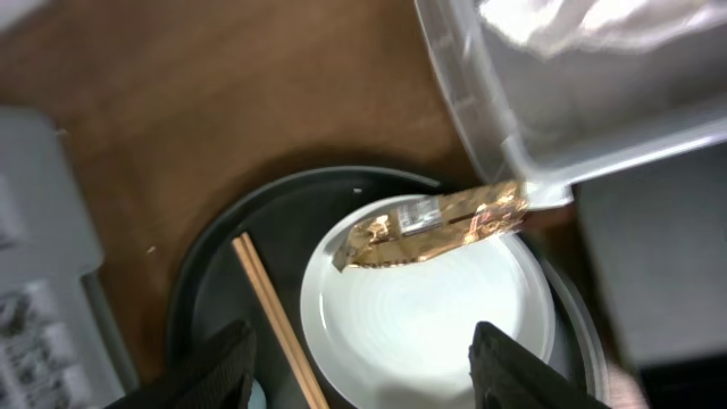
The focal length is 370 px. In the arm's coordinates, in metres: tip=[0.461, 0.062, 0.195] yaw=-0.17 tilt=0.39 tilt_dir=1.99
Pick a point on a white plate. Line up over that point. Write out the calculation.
White plate: at (390, 318)
Where the gripper would land: (415, 227)
Gap right in the image ≈ -0.022 m
Gap up in the image ≈ -0.082 m
Image right, in the arm's axes = (cos(yaw), sin(yaw)) = (cos(-0.17), sin(-0.17)) = (0.986, -0.169)
Image up, in the arm's axes = (-sin(yaw), cos(yaw)) = (0.169, 0.986)
Move = gap right × image right + gap up × image up = -0.022 × (0.986, -0.169) + (-0.082) × (0.169, 0.986) = (-0.036, -0.077) m
New position = tip + move = (0.461, 0.062) + (-0.036, -0.077) = (0.425, -0.015) m
Length of the move = √((-0.036)² + (-0.077)²) = 0.085 m
Lined up to begin with (within 0.02 m)? 0.085 ≥ 0.02, so no
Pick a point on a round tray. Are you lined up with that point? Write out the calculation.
Round tray: at (291, 210)
Where the gripper would land: (415, 227)
Gap right in the image ≈ -0.106 m
Gap up in the image ≈ 0.005 m
Image right, in the arm's axes = (cos(yaw), sin(yaw)) = (cos(-0.17), sin(-0.17)) = (0.986, -0.169)
Image up, in the arm's axes = (-sin(yaw), cos(yaw)) = (0.169, 0.986)
Move = gap right × image right + gap up × image up = -0.106 × (0.986, -0.169) + 0.005 × (0.169, 0.986) = (-0.104, 0.023) m
New position = tip + move = (0.461, 0.062) + (-0.104, 0.023) = (0.357, 0.085) m
Length of the move = √((-0.104)² + 0.023²) = 0.107 m
Lined up (within 0.02 m)? 0.107 ≥ 0.02, so no
